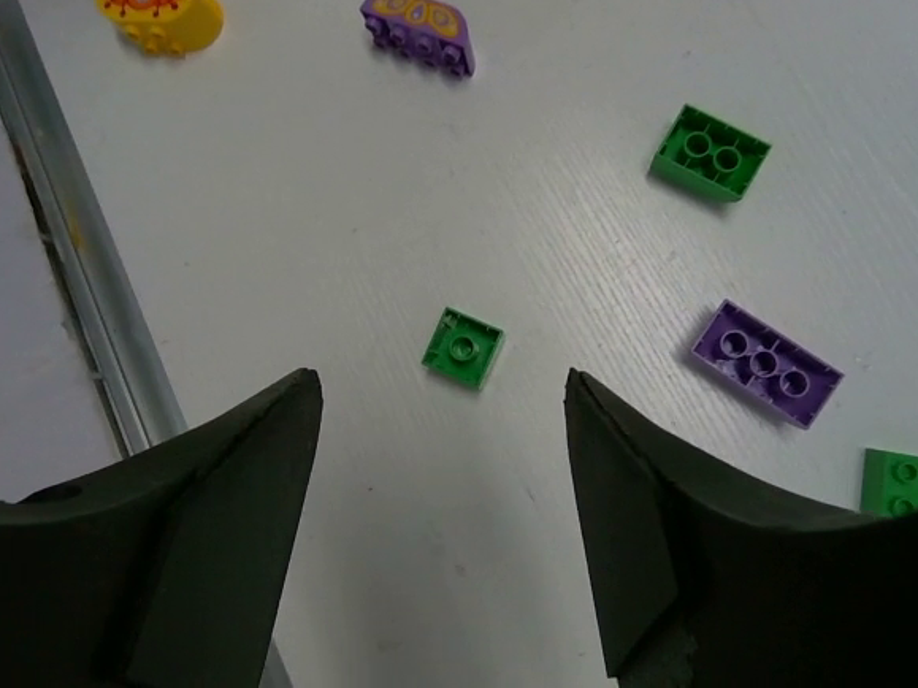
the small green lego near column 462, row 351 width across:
3cm
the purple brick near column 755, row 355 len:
6cm
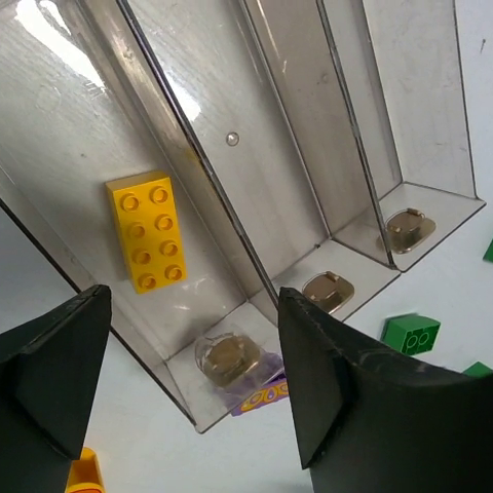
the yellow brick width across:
3cm
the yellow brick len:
6cm
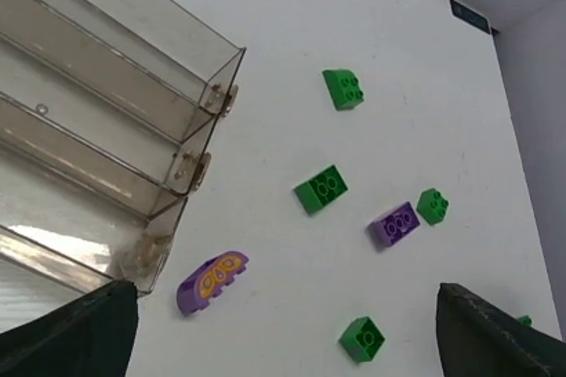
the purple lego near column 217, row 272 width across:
3cm
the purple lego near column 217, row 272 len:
7cm
